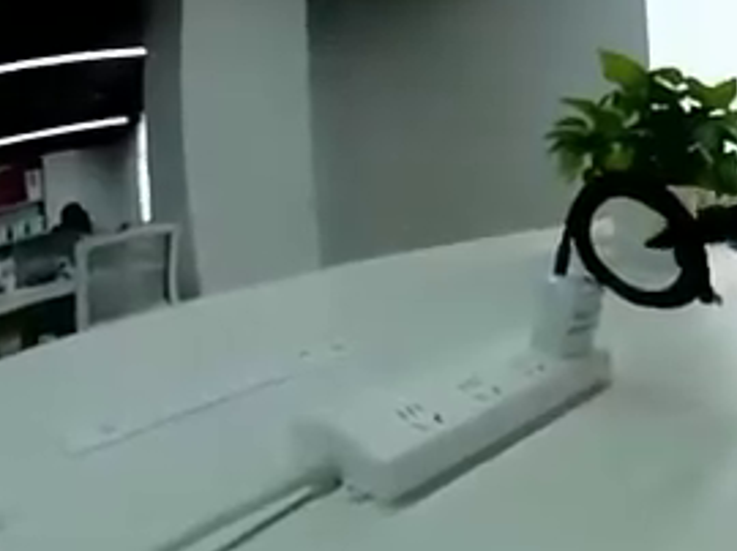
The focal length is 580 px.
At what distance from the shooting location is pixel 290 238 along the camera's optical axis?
3208 millimetres

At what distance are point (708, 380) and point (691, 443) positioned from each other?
10.0 centimetres

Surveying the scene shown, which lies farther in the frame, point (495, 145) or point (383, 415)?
point (495, 145)

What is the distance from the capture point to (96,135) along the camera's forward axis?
199.46 inches

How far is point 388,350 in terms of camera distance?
0.502 m

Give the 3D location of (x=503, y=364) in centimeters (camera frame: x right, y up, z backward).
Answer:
(8.0, -5.3, -33.6)

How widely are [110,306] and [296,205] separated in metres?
1.454

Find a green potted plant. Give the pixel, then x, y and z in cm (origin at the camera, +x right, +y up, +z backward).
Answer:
[656, 124], at (43.4, 25.3, -80.8)

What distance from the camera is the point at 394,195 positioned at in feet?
11.006

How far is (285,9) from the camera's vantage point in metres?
3.064

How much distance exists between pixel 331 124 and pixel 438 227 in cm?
111.2

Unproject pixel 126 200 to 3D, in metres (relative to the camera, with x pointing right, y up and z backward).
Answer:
(-2.331, 0.761, -5.168)

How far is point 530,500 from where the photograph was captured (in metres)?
0.239

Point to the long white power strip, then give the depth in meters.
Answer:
(459, 421), 0.285 meters

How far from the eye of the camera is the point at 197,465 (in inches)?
12.56

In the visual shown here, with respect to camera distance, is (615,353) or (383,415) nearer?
(383,415)

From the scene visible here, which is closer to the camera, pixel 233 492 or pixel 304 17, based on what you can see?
pixel 233 492

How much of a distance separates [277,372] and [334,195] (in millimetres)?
3332

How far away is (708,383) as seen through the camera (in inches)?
13.23
